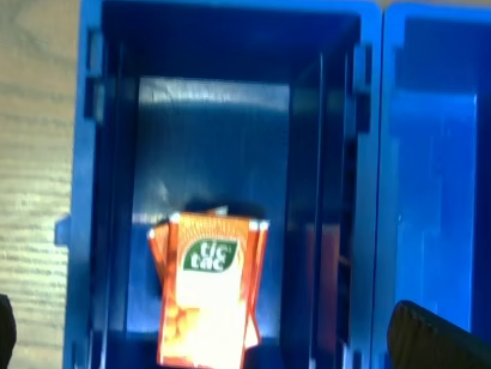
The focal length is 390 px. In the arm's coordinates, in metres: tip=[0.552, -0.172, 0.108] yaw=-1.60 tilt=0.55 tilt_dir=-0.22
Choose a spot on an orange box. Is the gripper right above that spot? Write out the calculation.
Orange box: pixel (213, 240)
Spot straight below the gripper: (185, 280)
Offset right in the image ≈ 0.011 m
Offset up in the image ≈ 0.016 m
Image right, in the arm's axes = (cos(yaw), sin(yaw)) = (cos(-1.60), sin(-1.60)) = (-0.029, -1.000)
Image up, in the arm's axes = (-sin(yaw), cos(yaw)) = (1.000, -0.029)
Move = offset right × image right + offset up × image up = 0.011 × (-0.029, -1.000) + 0.016 × (1.000, -0.029) = (0.016, -0.011) m
New position = tip + move = (0.552, -0.172) + (0.016, -0.011) = (0.568, -0.183) m
Length of the move = √(0.016² + (-0.011)²) = 0.019 m
Lined up (within 0.02 m)? 0.019 < 0.02, so yes
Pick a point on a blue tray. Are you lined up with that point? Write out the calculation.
Blue tray: pixel (242, 92)
Spot straight below the gripper: (185, 280)
Offset right in the image ≈ 0.029 m
Offset up in the image ≈ 0.089 m
Image right, in the arm's axes = (cos(yaw), sin(yaw)) = (cos(-1.60), sin(-1.60)) = (-0.029, -1.000)
Image up, in the arm's axes = (-sin(yaw), cos(yaw)) = (1.000, -0.029)
Move = offset right × image right + offset up × image up = 0.029 × (-0.029, -1.000) + 0.089 × (1.000, -0.029) = (0.088, -0.032) m
New position = tip + move = (0.552, -0.172) + (0.088, -0.032) = (0.640, -0.204) m
Length of the move = √(0.088² + (-0.032)²) = 0.094 m
Lined up (within 0.02 m)? 0.094 ≥ 0.02, so no
